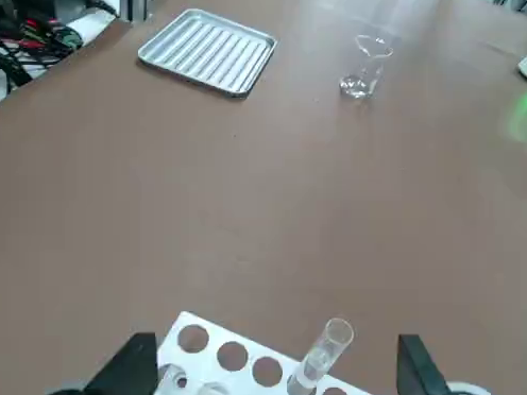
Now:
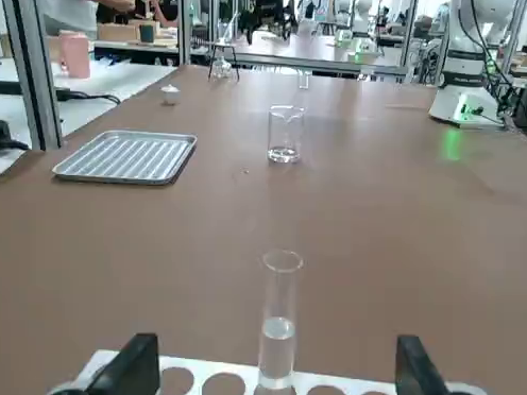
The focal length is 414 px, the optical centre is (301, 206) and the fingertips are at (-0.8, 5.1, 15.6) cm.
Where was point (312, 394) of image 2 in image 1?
[328, 393]
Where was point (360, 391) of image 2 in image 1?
out of view
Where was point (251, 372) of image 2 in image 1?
[289, 363]
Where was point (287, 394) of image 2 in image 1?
[311, 390]
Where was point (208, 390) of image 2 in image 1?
[256, 369]
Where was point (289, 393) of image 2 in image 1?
[312, 390]
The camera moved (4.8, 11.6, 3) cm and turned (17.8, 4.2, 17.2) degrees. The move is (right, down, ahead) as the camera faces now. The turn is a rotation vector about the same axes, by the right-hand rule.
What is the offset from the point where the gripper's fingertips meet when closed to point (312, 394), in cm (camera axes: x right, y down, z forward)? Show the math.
Same point in image 1: (328, 393)
Lens distortion: small
Without the rotation = (328, 393) rotated by (-17.8, -4.2, -17.2) degrees = (388, 558)
Disparity in y = 558 - 394 = 164 px
Pixels from centre = 558 - 206 = 352 px
Depth = (focal length · move down - pixels from centre · move ahead) / disparity = (414 · 11.6 - 352 · 3) / 164 = (4802.4 - 1056) / 164 = 3746.4 / 164 = 22.8 cm
Right of the camera = (x - centre x) · depth / focal length = (312 - 301) · 22.8 / 414 = 0.6 cm
Down from the camera = (y - centre y) · depth / focal length = (394 - 206) · 22.8 / 414 = 10.4 cm
From the fingertips = (right, down, depth) - fingertips = (0.6, 10.4, 22.8) - (-0.8, 5.1, 15.6) = (1.4, 5.3, 7.2) cm
Between the fingers? no
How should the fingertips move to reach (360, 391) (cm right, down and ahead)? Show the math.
Same point in image 1: out of view, so can't triangulate
Estimated depth ≈ 22.9 cm
Right of the camera = (x - centre x) · depth / focal length = (360 - 301) · 22.9 / 414 = 3.3 cm
Down from the camera = (y - centre y) · depth / focal length = (391 - 206) · 22.9 / 414 = 10.2 cm
From the fingertips = (right, down, depth) - fingertips = (3.3, 10.2, 22.9) - (-0.8, 5.1, 15.6) = (4.1, 5.1, 7.3) cm
Between the fingers? no
